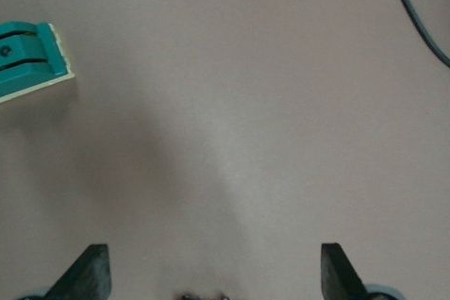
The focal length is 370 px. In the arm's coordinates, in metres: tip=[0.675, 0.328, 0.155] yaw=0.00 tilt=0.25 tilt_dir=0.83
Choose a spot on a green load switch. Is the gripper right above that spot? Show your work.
Green load switch: at (11, 59)
Going straight down, the gripper lands at: (195, 204)
Error right in the picture ≈ -0.133 m
Error up in the picture ≈ 0.115 m
Picture right, in the arm's axes = (cos(yaw), sin(yaw)) = (cos(0.00), sin(0.00)) = (1.000, 0.000)
Picture up, in the arm's axes = (-sin(yaw), cos(yaw)) = (0.000, 1.000)
Move = error right × picture right + error up × picture up = -0.133 × (1.000, 0.000) + 0.115 × (0.000, 1.000) = (-0.133, 0.115) m
Goal = tip + move = (0.675, 0.328) + (-0.133, 0.115) = (0.542, 0.443) m
Distance to move = √((-0.133)² + 0.115²) = 0.176 m
Lined up (within 0.02 m)? 0.176 ≥ 0.02, so no
